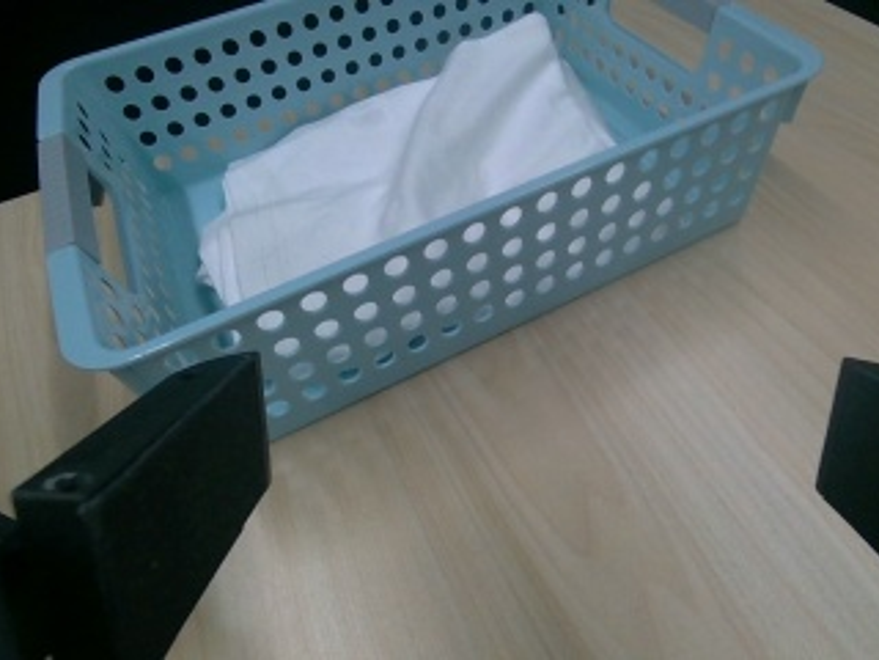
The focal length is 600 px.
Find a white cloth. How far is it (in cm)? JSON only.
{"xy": [460, 133], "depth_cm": 31.2}
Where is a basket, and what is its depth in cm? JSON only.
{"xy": [160, 105], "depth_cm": 32.5}
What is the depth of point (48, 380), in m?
0.28
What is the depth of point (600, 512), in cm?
22.0
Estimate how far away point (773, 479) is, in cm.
22.2
